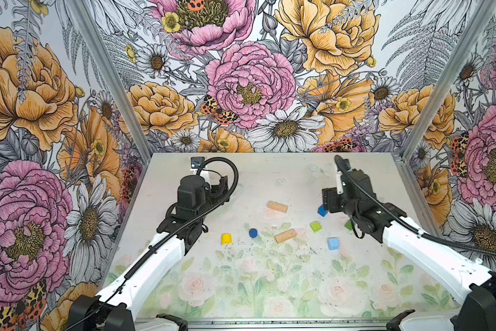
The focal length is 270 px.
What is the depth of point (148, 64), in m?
0.939
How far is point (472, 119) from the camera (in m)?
0.892
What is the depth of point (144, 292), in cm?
47.0
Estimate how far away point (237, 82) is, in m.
0.998
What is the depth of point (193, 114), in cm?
109.7
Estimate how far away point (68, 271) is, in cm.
76.8
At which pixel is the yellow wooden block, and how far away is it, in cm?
(226, 238), 96.0 cm
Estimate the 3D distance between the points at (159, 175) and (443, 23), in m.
1.156
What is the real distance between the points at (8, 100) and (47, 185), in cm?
21.5
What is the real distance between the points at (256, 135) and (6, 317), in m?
0.932
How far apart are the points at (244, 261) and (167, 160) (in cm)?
59.6
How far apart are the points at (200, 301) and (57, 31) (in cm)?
86.2
